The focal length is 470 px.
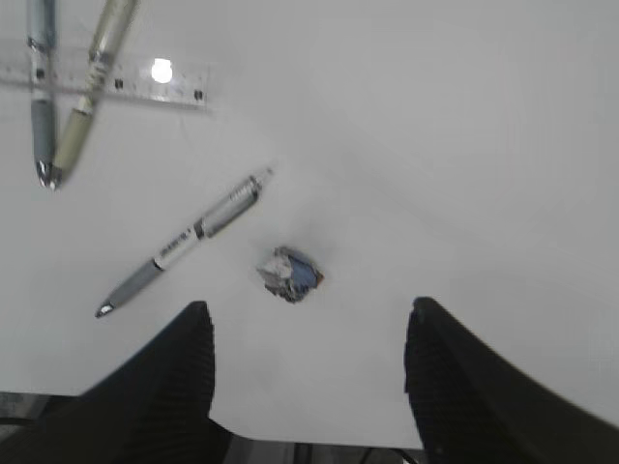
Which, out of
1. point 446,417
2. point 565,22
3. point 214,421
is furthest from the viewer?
point 214,421

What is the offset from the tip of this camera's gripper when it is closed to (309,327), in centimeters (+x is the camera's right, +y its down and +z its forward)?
(0.0, 5.1, 19.6)

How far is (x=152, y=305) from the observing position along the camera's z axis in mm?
319

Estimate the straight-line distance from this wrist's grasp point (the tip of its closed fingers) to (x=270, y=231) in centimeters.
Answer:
19.3

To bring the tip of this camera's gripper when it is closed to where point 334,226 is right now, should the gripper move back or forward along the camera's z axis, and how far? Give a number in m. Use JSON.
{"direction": "forward", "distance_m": 0.189}

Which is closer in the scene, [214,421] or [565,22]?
[565,22]

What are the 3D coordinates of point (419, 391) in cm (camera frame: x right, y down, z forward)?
(2.4, 4.0, 10.8)

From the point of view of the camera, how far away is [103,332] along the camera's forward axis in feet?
1.054

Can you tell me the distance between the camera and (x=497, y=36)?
0.978 ft

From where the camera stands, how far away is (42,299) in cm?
32.0

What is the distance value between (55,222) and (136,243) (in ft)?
0.180

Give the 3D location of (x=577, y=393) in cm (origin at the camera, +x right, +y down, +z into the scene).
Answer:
(17.6, 12.0, 31.7)

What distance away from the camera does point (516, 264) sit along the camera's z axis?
0.309 m

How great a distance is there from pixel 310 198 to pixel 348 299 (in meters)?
0.071

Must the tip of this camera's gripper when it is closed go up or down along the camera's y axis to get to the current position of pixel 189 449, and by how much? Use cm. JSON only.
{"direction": "down", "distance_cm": 2.3}

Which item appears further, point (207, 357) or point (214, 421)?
point (214, 421)

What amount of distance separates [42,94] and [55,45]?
33 millimetres

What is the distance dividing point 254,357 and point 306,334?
0.124 ft

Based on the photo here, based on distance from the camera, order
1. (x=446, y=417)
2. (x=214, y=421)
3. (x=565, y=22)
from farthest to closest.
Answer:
(x=214, y=421) → (x=565, y=22) → (x=446, y=417)

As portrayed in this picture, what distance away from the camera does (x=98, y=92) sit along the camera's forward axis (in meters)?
0.300

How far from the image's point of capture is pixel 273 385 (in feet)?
1.056

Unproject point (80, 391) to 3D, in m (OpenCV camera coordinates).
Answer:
(-0.157, 0.122, 0.326)

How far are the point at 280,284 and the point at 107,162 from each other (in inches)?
5.49

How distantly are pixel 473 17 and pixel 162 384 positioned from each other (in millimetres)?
292

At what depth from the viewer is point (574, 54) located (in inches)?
11.71

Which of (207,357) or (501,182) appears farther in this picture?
(501,182)

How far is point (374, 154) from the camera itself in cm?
30.6
